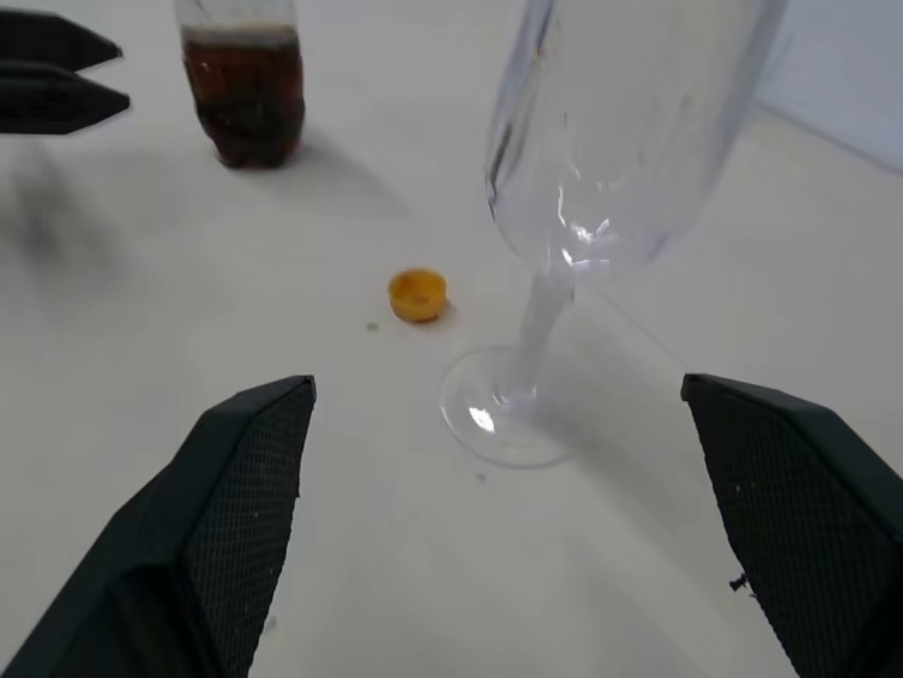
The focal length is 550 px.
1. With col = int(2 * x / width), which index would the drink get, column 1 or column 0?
Column 0.
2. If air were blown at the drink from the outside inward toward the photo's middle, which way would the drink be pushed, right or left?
Right.
